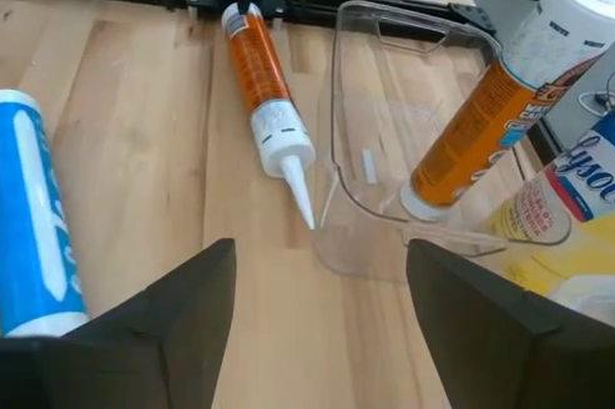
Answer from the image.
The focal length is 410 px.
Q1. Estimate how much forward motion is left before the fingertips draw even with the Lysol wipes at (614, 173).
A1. 0.147 meters.

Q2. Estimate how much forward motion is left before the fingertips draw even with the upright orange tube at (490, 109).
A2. 0.185 meters.

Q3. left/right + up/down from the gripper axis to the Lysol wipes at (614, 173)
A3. Right by 0.198 meters, down by 0.026 meters.

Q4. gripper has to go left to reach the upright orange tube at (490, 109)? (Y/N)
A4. N.

